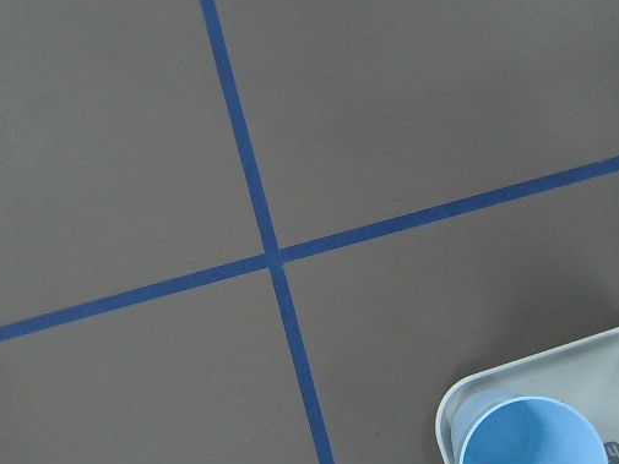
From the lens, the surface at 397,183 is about 393 mm away.
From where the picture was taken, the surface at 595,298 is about 376 mm away.
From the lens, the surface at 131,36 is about 416 mm away.
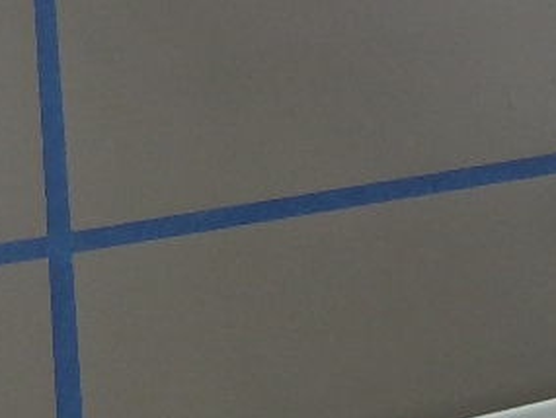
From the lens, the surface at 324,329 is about 372 mm away.
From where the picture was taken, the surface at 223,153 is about 407 mm away.
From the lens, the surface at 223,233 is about 392 mm away.
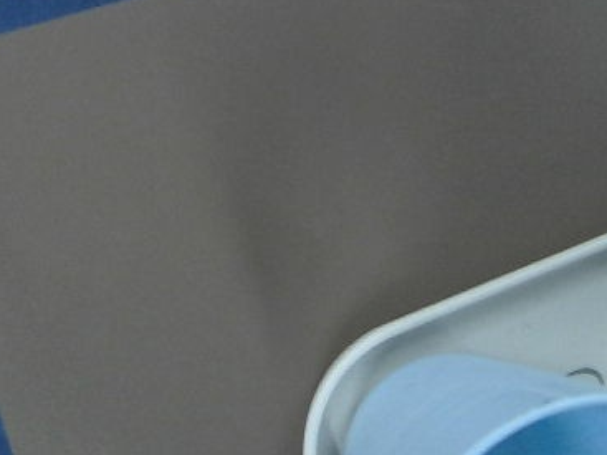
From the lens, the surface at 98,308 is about 204 mm away.
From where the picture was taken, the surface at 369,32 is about 213 mm away.
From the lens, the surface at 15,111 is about 199 mm away.
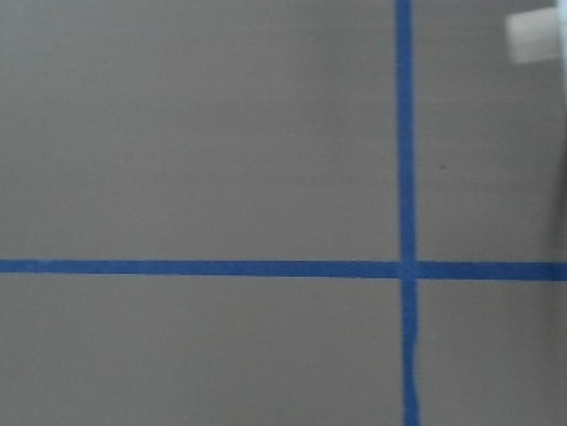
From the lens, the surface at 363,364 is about 383 mm away.
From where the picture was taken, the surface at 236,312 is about 420 mm away.
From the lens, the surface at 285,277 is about 405 mm away.
